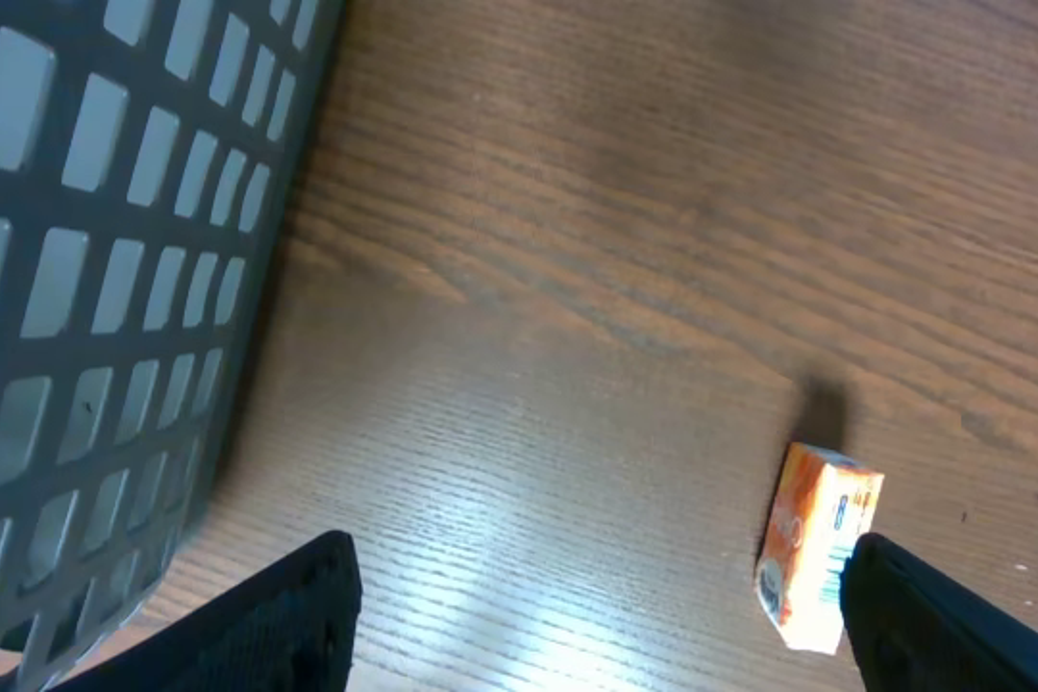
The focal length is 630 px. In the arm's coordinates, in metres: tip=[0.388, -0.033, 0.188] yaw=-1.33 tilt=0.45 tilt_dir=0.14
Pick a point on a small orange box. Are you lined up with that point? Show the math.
Small orange box: pixel (819, 544)
Going straight down, the gripper lands at: (574, 415)
Gap right in the picture ≈ 0.095 m
Gap up in the picture ≈ -0.045 m
Picture right, in the arm's axes = (cos(yaw), sin(yaw)) = (cos(-1.33), sin(-1.33)) = (0.238, -0.971)
Picture up, in the arm's axes = (-sin(yaw), cos(yaw)) = (0.971, 0.238)
Move = gap right × picture right + gap up × picture up = 0.095 × (0.238, -0.971) + (-0.045) × (0.971, 0.238) = (-0.021, -0.103) m
Goal = tip + move = (0.388, -0.033) + (-0.021, -0.103) = (0.367, -0.136) m
Distance to move = √((-0.021)² + (-0.103)²) = 0.105 m
Lined up (within 0.02 m)? 0.105 ≥ 0.02, so no
